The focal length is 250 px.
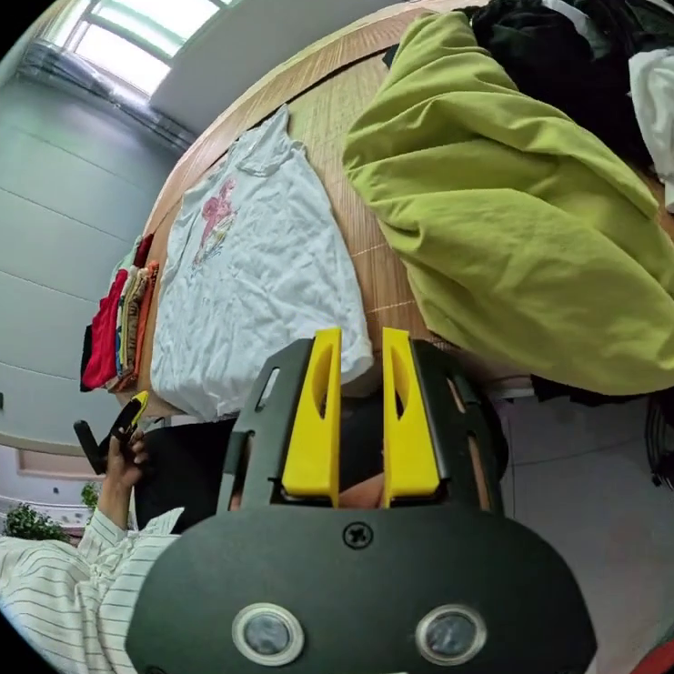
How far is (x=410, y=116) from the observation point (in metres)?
0.163

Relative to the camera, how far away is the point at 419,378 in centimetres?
8.6

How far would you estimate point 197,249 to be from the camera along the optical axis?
0.531 meters

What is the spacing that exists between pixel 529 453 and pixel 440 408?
2.643 feet

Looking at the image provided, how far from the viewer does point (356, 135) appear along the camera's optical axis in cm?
20.8

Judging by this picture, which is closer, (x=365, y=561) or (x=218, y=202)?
(x=365, y=561)

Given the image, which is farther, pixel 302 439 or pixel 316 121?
pixel 316 121

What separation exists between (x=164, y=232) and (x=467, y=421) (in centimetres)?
118.7

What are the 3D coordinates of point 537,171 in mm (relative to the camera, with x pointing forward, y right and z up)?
(120, 138, 120)

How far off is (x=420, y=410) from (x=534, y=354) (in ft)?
0.359

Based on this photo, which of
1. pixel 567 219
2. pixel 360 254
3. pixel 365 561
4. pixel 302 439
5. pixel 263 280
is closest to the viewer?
pixel 365 561

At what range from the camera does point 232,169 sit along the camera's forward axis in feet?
1.782

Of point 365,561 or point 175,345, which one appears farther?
point 175,345

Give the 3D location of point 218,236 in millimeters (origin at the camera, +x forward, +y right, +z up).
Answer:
(473, -247, 205)

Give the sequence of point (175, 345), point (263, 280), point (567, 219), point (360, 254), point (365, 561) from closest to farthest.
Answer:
point (365, 561) < point (567, 219) < point (360, 254) < point (263, 280) < point (175, 345)

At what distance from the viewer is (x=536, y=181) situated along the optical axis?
0.407ft

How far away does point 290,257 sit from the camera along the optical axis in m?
0.313

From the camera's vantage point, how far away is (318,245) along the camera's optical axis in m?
0.285

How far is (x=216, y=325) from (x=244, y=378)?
12.5 centimetres

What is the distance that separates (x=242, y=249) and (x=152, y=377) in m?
0.406

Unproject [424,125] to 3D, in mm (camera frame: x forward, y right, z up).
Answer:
(159, 67, 177)

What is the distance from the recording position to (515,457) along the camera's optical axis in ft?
1.952
